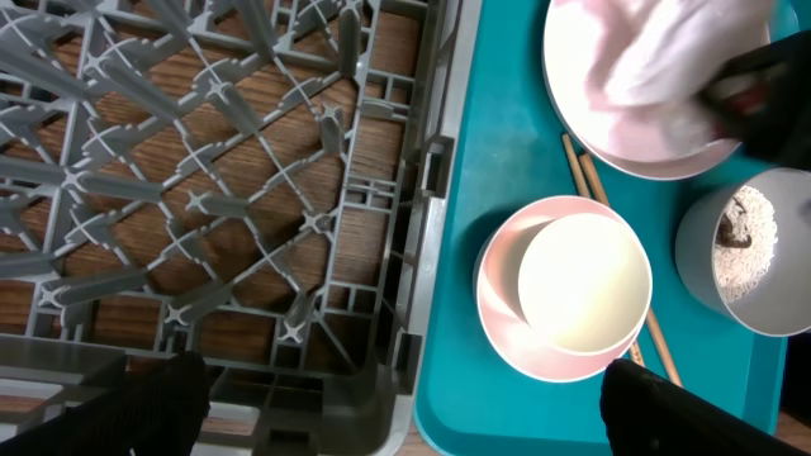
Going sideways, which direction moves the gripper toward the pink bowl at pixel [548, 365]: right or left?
Right
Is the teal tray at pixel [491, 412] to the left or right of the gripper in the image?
Right
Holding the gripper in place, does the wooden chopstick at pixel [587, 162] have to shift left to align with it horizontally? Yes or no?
Yes
